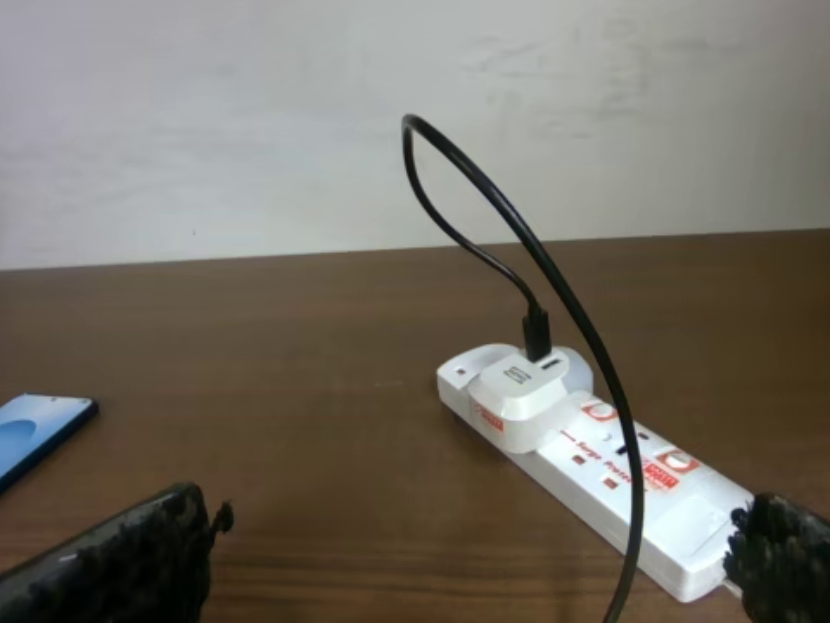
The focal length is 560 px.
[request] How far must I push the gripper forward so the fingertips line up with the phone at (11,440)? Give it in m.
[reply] Around 0.229 metres
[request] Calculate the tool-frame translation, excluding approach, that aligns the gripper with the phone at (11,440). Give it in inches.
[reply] 12.5 inches left, then 6.4 inches down
